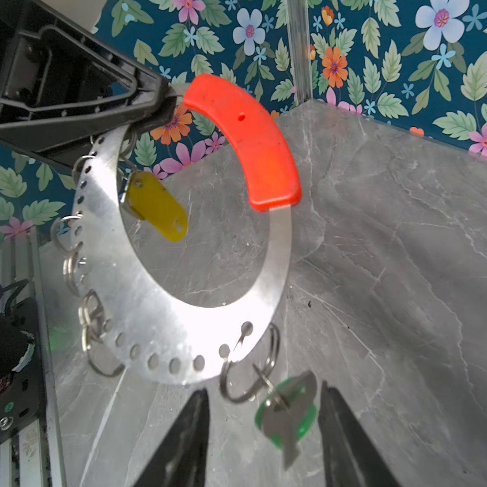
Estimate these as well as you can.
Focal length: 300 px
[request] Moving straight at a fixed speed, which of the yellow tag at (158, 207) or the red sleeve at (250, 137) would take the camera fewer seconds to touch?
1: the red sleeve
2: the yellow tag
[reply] 1
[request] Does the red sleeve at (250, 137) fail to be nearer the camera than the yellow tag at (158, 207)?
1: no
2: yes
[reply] 1
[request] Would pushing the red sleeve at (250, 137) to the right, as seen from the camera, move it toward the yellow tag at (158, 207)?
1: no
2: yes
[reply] 1
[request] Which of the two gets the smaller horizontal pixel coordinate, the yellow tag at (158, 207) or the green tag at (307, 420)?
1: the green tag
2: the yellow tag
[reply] 2
